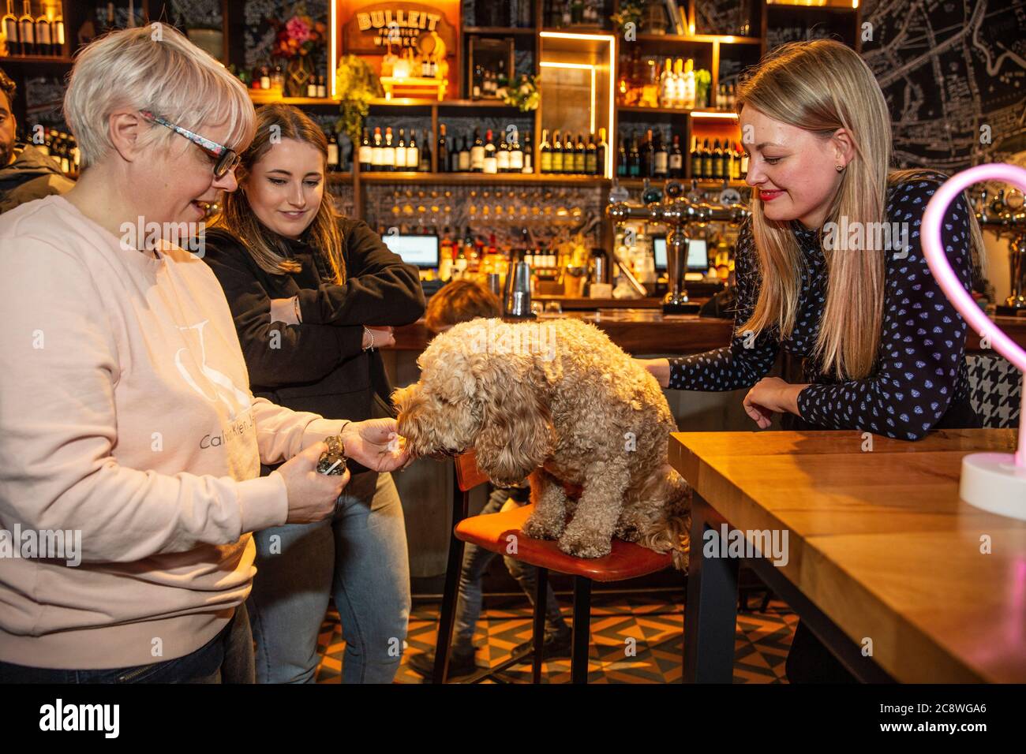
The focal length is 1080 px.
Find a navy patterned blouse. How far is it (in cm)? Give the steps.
Location: (904, 340)
Edge pixels: (672, 387), (970, 289)
Size in pixels = sqrt((970 - 672)^2 + (387 - 289)^2) = 314 px
True size ≈ 39.0 cm
Depth = focal length * true size / size in pixels = 1080 * 39.0 / 314 = 134.1 cm
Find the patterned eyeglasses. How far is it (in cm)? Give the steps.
Location: (204, 143)
Edge pixels: (140, 110), (235, 166)
Size in pixels = sqrt((235 - 140)^2 + (166 - 110)^2) = 110 px
True size ≈ 12.9 cm
Depth = focal length * true size / size in pixels = 1080 * 12.9 / 110 = 126.7 cm
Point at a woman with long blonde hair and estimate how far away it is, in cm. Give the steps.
Location: (834, 266)
Edge pixels: (814, 45), (824, 661)
Size in pixels = sqrt((824 - 814)^2 + (661 - 45)^2) = 616 px
True size ≈ 80.4 cm
Depth = focal length * true size / size in pixels = 1080 * 80.4 / 616 = 141.0 cm
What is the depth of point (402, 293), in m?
1.829
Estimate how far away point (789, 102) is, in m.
1.412
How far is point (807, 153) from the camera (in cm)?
142.4
